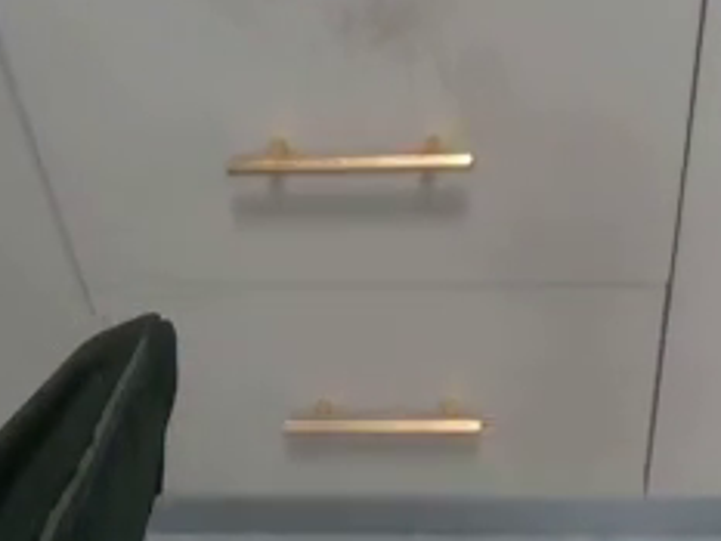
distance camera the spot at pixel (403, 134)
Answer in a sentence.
Its depth is about 0.634 m.
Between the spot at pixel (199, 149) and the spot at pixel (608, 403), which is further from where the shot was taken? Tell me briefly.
The spot at pixel (608, 403), I'd say.
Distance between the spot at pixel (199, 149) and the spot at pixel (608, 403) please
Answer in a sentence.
That's roughly 0.354 m.
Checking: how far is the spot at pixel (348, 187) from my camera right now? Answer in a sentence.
I'd say 0.665 m.
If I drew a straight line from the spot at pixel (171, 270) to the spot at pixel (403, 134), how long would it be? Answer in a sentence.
I'd say 0.205 m.
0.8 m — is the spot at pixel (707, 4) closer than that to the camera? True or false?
True
